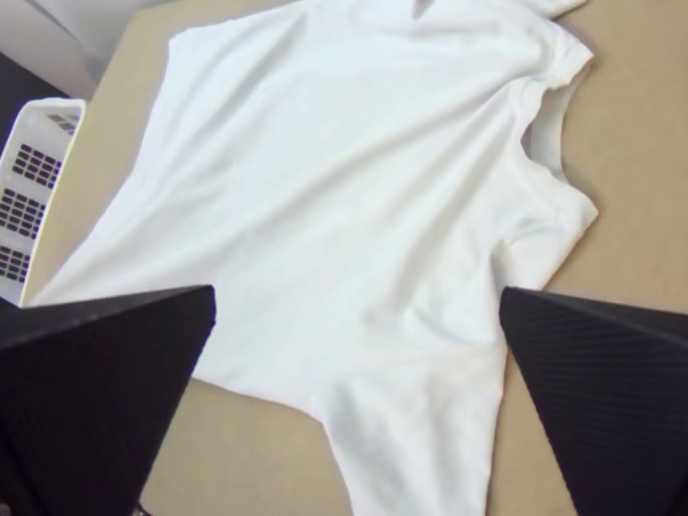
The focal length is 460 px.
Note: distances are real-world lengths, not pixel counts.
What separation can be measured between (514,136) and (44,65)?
5.113ft

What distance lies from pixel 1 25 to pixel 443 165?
1.436 metres

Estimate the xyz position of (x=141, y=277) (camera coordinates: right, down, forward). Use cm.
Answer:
(-26.1, 3.2, 55.4)

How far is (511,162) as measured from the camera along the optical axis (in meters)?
0.381

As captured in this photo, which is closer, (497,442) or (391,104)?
(497,442)

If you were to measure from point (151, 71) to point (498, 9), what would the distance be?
0.559 meters

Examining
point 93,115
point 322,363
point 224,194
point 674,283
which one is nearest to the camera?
point 674,283

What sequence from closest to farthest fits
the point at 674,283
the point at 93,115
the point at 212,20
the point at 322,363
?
the point at 674,283
the point at 322,363
the point at 212,20
the point at 93,115

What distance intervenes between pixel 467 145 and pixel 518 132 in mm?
50

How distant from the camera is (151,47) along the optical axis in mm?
691

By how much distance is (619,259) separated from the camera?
32.7 centimetres

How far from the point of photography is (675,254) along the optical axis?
0.305 meters

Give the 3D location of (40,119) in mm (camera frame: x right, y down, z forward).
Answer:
(-782, -318, 940)

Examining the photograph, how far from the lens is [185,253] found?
529 mm

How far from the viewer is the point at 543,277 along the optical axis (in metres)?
0.347

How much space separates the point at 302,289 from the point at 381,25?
31.0 centimetres

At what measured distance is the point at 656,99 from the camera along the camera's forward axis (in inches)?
12.99

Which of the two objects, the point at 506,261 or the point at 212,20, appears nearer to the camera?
the point at 506,261

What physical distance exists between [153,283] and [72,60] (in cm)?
105.1

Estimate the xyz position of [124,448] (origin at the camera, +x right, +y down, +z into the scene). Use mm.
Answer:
(-39, 36, 71)

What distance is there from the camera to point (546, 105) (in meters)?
0.380

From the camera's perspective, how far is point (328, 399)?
15.88 inches

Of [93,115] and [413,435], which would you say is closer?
[413,435]
